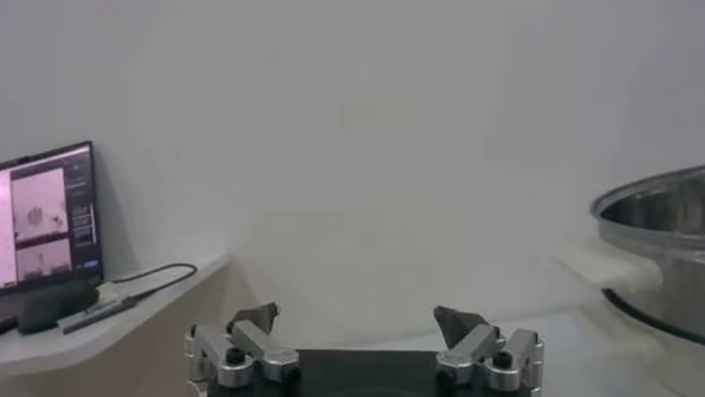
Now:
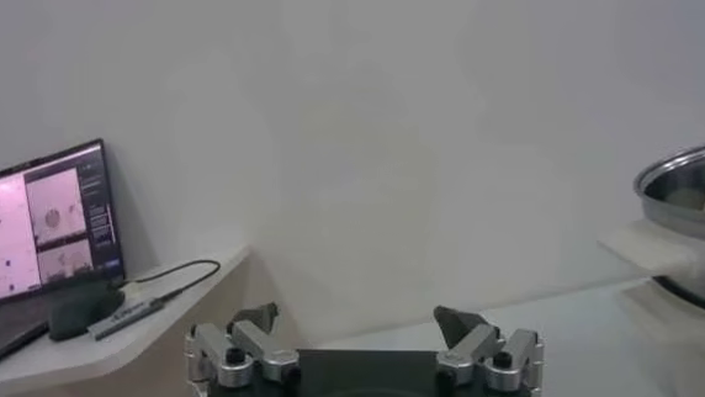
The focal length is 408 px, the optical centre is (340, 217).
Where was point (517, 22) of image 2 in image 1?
[496, 53]
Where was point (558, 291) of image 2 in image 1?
[529, 313]
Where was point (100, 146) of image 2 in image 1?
[89, 147]
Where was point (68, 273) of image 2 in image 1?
[46, 271]
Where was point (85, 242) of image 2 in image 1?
[66, 241]
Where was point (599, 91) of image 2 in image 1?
[571, 122]
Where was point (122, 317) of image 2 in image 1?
[92, 313]
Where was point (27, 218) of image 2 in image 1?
[9, 215]
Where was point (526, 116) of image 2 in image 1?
[502, 141]
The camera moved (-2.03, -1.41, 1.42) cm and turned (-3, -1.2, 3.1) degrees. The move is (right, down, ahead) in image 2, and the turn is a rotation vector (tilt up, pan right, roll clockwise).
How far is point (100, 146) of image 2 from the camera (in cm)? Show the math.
Same point in image 1: (89, 147)
Lens distortion: small
With the camera's turn undone = (89, 147) rotated by (3, 1.2, -3.1) degrees = (94, 139)
Parallax in y = 139 - 146 = -7 px, too small to triangulate
Estimated depth ~ 74.8 cm
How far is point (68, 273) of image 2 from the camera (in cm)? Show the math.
Same point in image 1: (46, 271)
Lens distortion: small
With the camera's turn undone = (46, 271) rotated by (3, 1.2, -3.1) degrees = (63, 264)
Parallax in y = 264 - 273 = -9 px, too small to triangulate
Estimated depth ~ 74.2 cm
